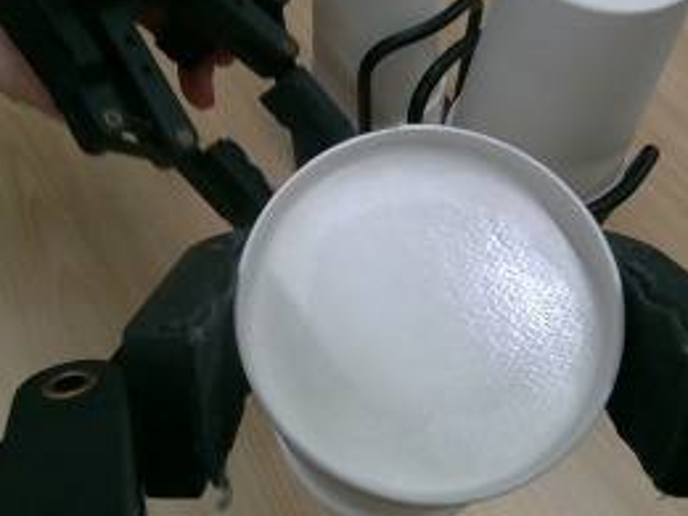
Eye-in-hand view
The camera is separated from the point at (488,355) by 7.6 cm.
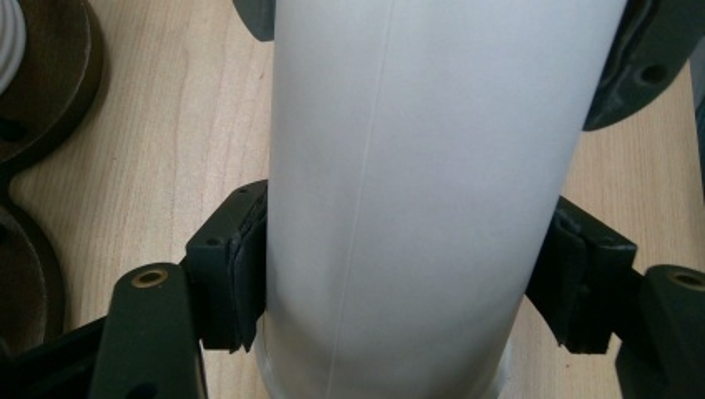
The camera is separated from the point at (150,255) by 14.1 cm.
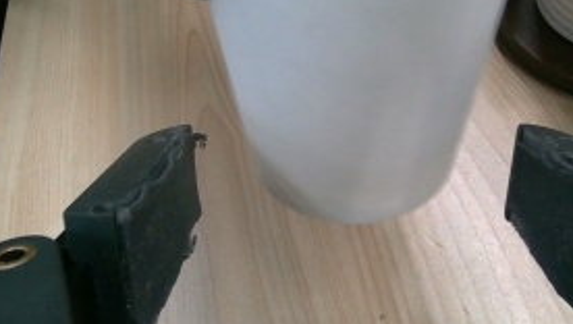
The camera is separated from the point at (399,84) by 8.2 cm.
